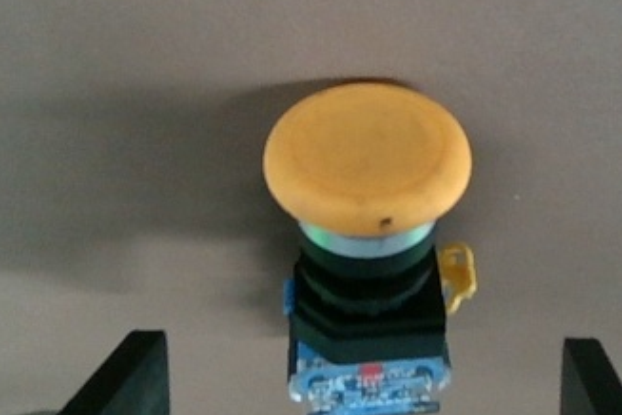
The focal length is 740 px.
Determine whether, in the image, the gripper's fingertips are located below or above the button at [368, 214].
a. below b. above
a
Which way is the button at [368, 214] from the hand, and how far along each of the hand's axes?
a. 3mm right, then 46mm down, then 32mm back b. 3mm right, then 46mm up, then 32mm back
b
